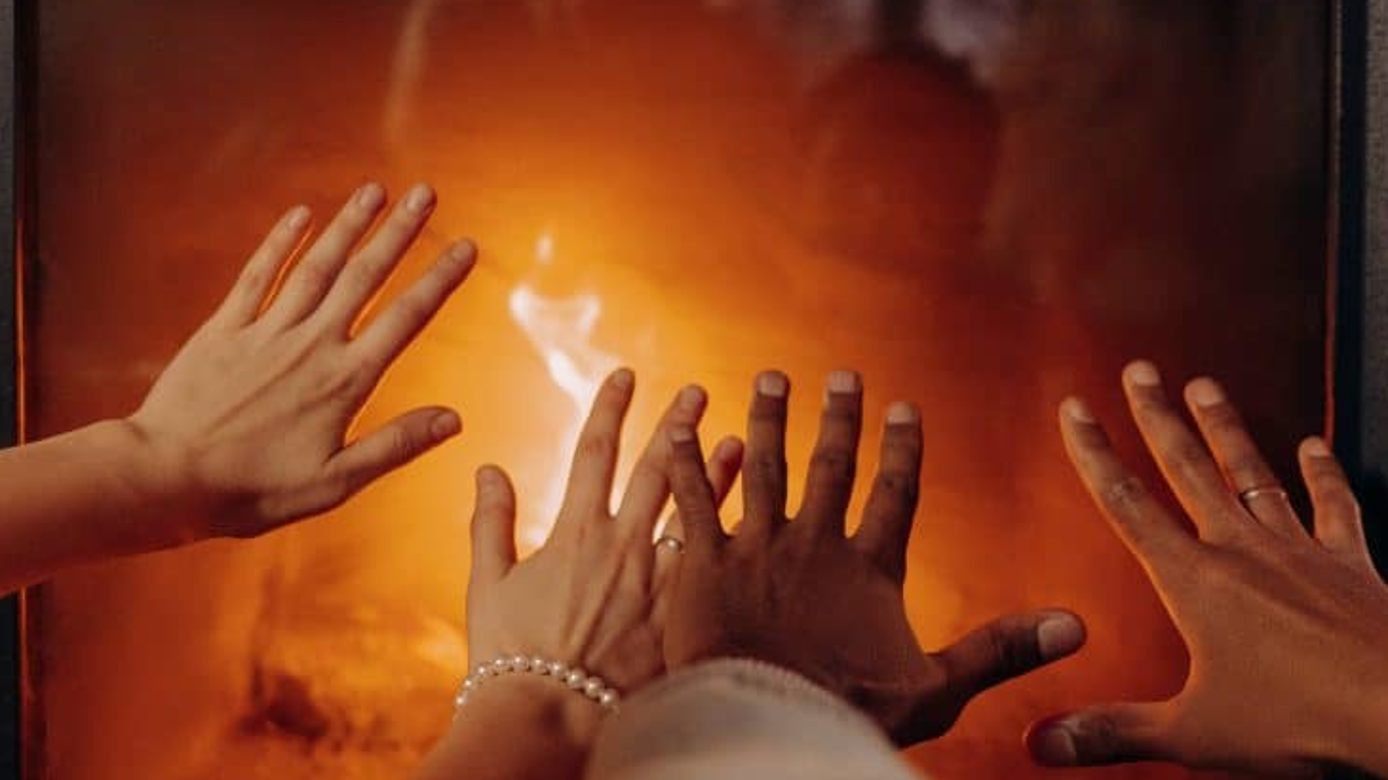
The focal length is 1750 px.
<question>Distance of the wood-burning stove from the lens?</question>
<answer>around 82.3 cm</answer>
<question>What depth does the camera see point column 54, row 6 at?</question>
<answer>around 81.1 cm</answer>
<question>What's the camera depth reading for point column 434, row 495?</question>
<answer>around 84.4 cm</answer>
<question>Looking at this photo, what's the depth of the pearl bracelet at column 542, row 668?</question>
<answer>around 72.4 cm</answer>
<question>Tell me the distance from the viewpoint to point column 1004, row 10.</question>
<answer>around 81.3 cm</answer>
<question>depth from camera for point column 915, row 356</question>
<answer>around 83.2 cm</answer>
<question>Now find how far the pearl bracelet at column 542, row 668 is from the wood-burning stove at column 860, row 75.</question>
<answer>around 31.5 cm</answer>
